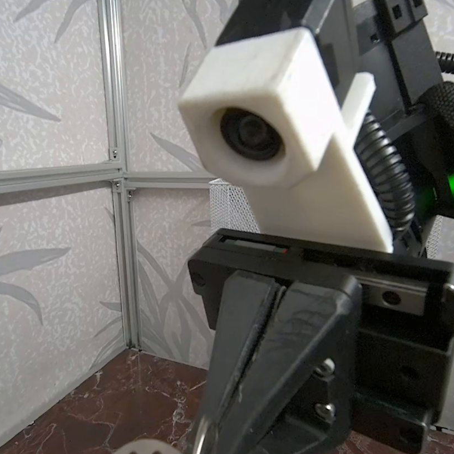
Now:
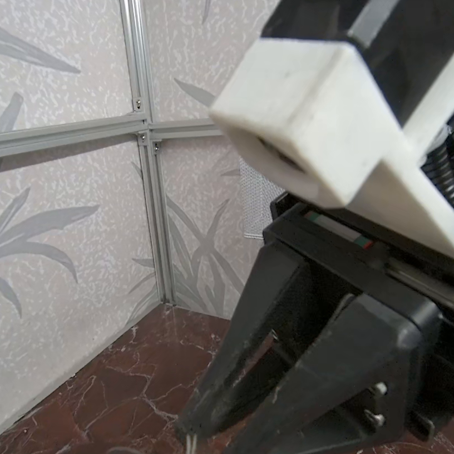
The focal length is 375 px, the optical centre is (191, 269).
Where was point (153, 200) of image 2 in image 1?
[123, 245]
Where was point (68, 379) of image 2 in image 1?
[25, 427]
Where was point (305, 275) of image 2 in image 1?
moved
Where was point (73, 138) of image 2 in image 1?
[49, 182]
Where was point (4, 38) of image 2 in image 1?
out of view
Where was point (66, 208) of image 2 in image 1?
[36, 249]
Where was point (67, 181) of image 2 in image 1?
[40, 222]
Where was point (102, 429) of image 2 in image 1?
out of view
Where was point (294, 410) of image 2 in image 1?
moved
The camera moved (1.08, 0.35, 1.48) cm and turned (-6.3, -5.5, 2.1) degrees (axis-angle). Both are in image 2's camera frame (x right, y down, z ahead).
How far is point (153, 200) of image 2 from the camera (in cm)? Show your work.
Match in image 1: (123, 245)
Lens distortion: small, but non-square pixels can throw off triangulation
Depth: about 85.9 cm
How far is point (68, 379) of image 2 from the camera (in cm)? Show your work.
Match in image 1: (25, 427)
Lens distortion: small, but non-square pixels can throw off triangulation
Depth: about 67.3 cm
